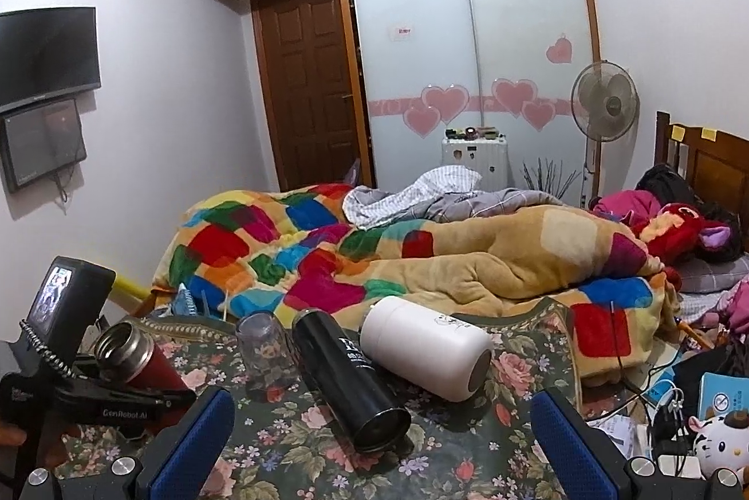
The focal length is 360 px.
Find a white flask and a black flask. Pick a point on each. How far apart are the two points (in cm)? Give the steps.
White flask: pixel (424, 346), depth ≈ 35.6 cm
Black flask: pixel (350, 378), depth ≈ 34.9 cm
Gap across the image ≈ 8.1 cm
Depth gap = 35.6 − 34.9 = 0.7 cm
Distance = √(gap across the image² + depth gap²) = √(8.1² + 0.7²) = 8.1 cm
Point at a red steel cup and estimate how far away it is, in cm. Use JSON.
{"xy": [138, 358], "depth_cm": 22.2}
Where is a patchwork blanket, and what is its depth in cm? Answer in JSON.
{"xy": [390, 257], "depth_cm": 88.9}
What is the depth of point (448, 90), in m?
1.895
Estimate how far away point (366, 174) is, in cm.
223.5
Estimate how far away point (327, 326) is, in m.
0.424
